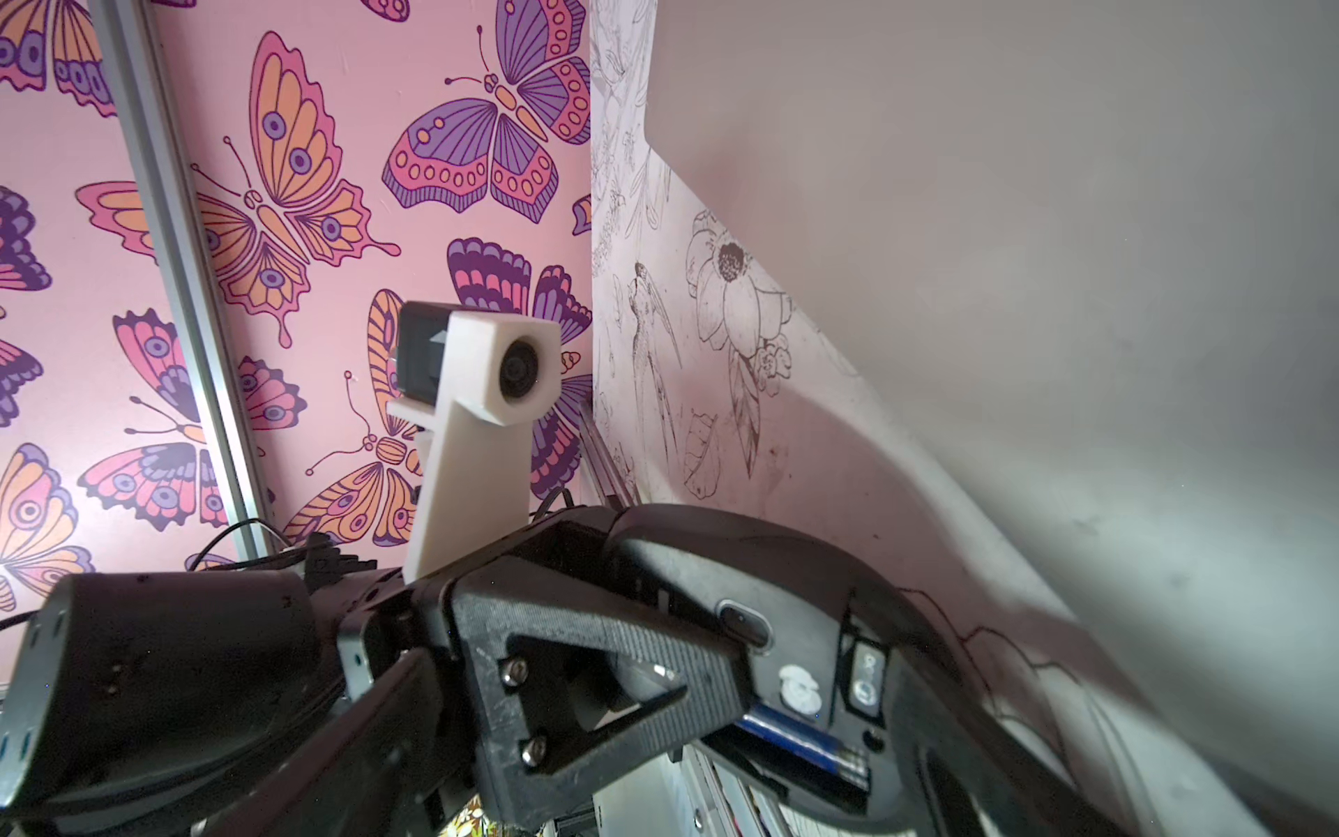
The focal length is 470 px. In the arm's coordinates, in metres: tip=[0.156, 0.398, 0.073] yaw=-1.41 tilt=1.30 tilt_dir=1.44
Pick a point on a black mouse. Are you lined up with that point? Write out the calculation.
Black mouse: at (796, 581)
Where the gripper would land if it went straight down: (797, 650)
Offset right in the picture ≈ -0.006 m
Offset up in the picture ≈ 0.012 m
Picture right, in the arm's axes = (cos(yaw), sin(yaw)) = (cos(-1.41), sin(-1.41)) = (0.160, -0.987)
Picture up, in the arm's axes = (-sin(yaw), cos(yaw)) = (0.987, 0.160)
Move = offset right × picture right + offset up × picture up = -0.006 × (0.160, -0.987) + 0.012 × (0.987, 0.160) = (0.011, 0.008) m
New position = tip + move = (0.156, 0.398) + (0.011, 0.008) = (0.167, 0.406) m
Length of the move = √(0.011² + 0.008²) = 0.014 m
Lined up (within 0.02 m)? 0.014 < 0.02, so yes
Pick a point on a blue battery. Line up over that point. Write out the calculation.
Blue battery: at (796, 738)
Where the gripper would land if it went straight down: (797, 650)
Offset right in the picture ≈ -0.001 m
Offset up in the picture ≈ -0.022 m
Picture right, in the arm's axes = (cos(yaw), sin(yaw)) = (cos(-1.41), sin(-1.41)) = (0.160, -0.987)
Picture up, in the arm's axes = (-sin(yaw), cos(yaw)) = (0.987, 0.160)
Move = offset right × picture right + offset up × picture up = -0.001 × (0.160, -0.987) + (-0.022) × (0.987, 0.160) = (-0.022, -0.003) m
New position = tip + move = (0.156, 0.398) + (-0.022, -0.003) = (0.134, 0.395) m
Length of the move = √((-0.022)² + (-0.003)²) = 0.022 m
Already lined up (within 0.02 m)? 0.022 ≥ 0.02, so no
